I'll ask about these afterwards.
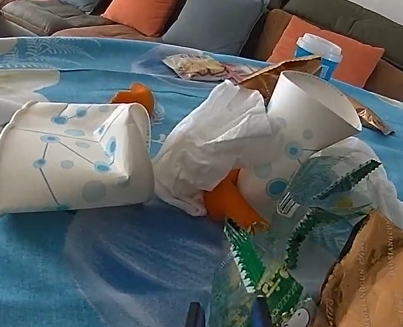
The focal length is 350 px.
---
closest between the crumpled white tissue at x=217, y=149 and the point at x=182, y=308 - the point at x=182, y=308
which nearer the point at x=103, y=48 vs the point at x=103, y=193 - the point at x=103, y=193
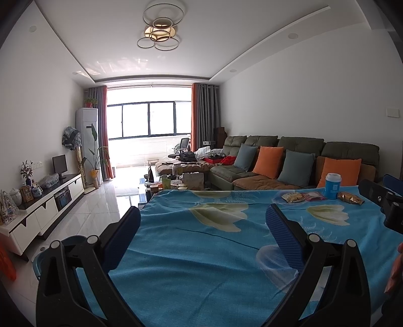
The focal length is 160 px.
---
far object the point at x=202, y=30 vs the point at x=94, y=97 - the point at x=94, y=97
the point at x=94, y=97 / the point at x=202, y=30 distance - 3.099 metres
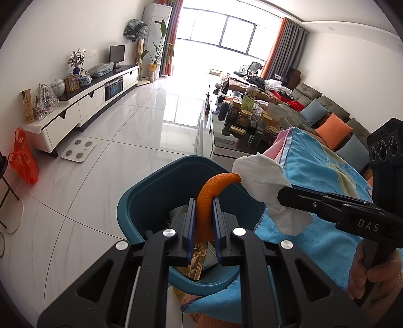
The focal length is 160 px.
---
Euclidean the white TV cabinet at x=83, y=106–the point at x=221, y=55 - 4.393 metres
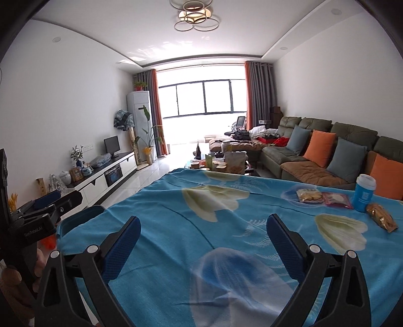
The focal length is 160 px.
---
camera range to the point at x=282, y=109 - 3.113 metres
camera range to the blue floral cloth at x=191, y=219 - 0.294 metres
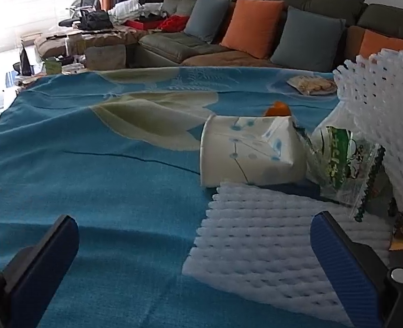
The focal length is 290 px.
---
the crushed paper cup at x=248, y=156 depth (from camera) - 0.197 metres
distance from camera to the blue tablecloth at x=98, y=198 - 0.196 metres
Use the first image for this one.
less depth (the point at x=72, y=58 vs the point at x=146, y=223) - the point at x=146, y=223
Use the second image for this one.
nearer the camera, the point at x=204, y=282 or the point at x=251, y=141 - the point at x=204, y=282
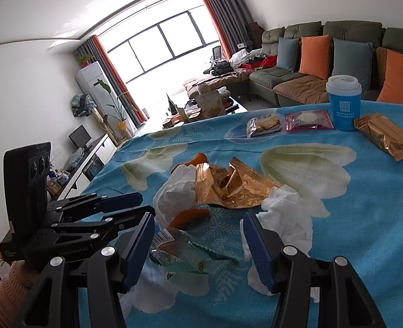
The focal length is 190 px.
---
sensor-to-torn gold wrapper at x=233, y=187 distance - 0.214 metres
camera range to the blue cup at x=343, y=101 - 0.197 metres
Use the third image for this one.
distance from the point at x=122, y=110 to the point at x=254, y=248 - 2.105 metres
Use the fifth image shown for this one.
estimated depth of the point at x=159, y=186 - 0.212 metres
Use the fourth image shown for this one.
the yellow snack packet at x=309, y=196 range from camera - 0.303 metres
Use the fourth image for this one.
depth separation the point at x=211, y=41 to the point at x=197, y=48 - 0.329 metres
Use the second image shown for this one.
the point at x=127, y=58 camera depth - 2.118 metres
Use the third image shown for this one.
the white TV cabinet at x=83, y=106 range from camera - 1.165 metres
